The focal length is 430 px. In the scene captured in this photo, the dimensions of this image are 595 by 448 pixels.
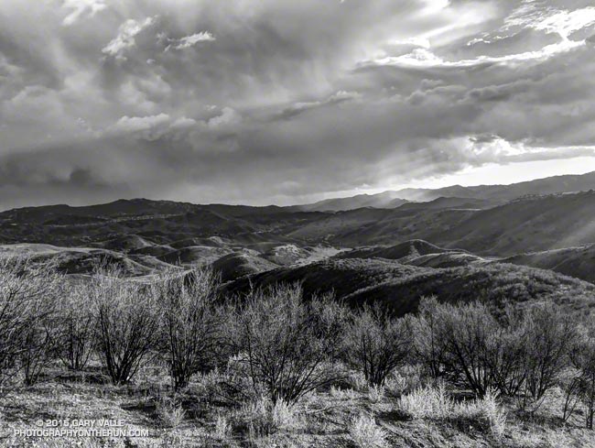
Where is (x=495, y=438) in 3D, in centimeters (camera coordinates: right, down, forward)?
(488, 528, 1048)

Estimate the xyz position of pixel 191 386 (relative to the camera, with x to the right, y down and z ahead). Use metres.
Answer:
(-2.98, 4.56, 11.98)

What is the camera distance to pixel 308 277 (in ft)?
200

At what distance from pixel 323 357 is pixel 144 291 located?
272 inches

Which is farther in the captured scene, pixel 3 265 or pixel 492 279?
pixel 492 279

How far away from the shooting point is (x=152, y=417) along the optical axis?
29.6 feet

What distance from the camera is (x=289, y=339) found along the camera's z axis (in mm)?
10992

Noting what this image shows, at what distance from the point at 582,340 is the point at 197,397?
44.3 ft

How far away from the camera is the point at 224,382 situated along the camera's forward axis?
11391 mm

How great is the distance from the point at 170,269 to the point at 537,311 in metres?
14.7

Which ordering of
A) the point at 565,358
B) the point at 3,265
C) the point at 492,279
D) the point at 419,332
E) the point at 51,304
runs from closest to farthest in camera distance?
the point at 3,265, the point at 51,304, the point at 565,358, the point at 419,332, the point at 492,279

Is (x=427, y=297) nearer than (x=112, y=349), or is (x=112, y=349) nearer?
(x=112, y=349)

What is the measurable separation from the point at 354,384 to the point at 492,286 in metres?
25.0

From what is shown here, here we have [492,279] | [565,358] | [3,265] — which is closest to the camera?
[3,265]

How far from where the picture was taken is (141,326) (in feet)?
41.1

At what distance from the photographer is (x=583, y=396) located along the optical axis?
44.5ft

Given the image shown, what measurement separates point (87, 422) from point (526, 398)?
44.2 ft

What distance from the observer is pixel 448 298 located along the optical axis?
36406 millimetres

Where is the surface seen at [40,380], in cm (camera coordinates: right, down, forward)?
(-676, 412, 1120)

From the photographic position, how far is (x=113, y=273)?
15375mm

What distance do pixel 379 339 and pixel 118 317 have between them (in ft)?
30.5

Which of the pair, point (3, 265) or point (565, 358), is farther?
point (565, 358)

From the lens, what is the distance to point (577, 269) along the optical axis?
5819cm
